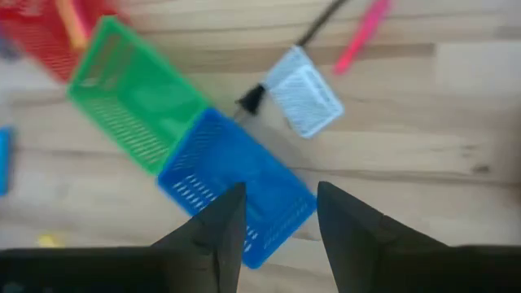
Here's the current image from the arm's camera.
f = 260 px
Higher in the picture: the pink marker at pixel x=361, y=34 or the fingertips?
the pink marker at pixel x=361, y=34

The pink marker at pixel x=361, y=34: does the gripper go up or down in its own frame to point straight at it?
up

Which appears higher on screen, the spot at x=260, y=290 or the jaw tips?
the jaw tips

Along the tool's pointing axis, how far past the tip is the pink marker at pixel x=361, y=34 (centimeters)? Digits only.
20.7

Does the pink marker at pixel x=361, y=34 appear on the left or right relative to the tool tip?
right

